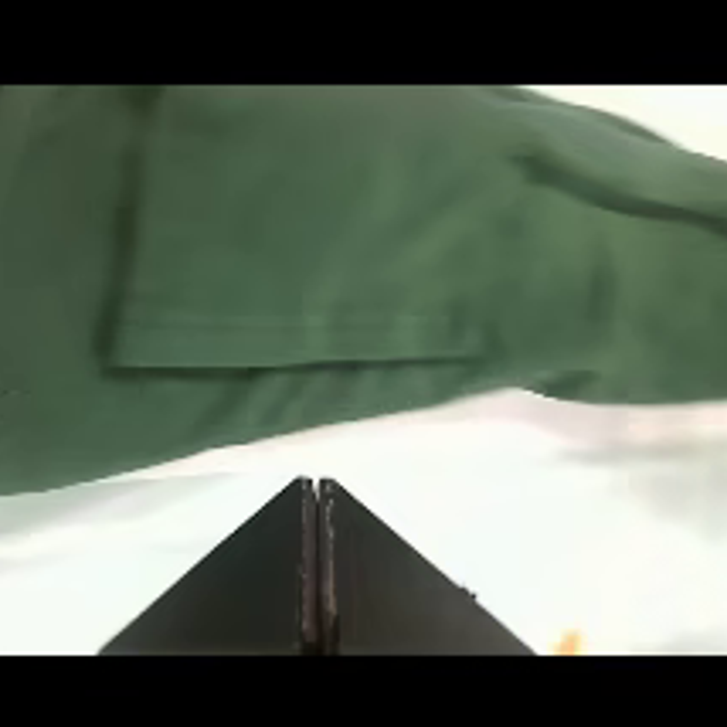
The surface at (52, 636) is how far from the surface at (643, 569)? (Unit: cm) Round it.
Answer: It's about 38 cm.
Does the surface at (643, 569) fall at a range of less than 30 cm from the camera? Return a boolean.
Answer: False
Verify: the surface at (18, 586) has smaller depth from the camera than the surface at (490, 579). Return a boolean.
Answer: True
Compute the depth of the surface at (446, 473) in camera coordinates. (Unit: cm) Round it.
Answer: Its depth is about 40 cm.
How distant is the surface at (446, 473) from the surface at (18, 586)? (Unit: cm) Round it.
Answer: roughly 21 cm
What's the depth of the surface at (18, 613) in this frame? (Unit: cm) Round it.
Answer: Maybe 27 cm.
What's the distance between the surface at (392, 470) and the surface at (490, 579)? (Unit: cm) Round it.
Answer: Straight line: 10 cm.
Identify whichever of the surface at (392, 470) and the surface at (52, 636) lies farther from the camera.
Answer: The surface at (392, 470) is farther.
